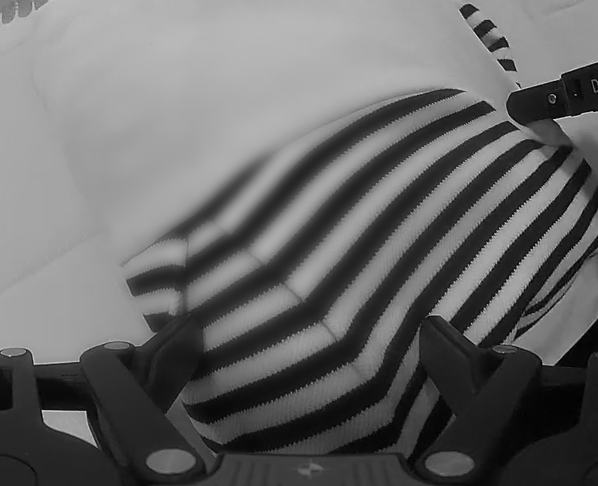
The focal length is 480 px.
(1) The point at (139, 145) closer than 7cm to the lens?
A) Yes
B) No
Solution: B) No
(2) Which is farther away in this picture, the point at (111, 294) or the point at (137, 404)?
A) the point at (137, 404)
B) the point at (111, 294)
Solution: B) the point at (111, 294)
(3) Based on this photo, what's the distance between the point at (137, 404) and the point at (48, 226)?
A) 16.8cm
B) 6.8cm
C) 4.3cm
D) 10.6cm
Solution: A) 16.8cm
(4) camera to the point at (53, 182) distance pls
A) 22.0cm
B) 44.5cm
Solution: A) 22.0cm
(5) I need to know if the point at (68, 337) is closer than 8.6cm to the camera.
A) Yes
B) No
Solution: B) No
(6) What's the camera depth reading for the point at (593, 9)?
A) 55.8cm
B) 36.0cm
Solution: B) 36.0cm
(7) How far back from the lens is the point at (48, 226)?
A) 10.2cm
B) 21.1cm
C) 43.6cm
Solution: B) 21.1cm
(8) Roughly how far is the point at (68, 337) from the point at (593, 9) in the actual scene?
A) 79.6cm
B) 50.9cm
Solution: B) 50.9cm
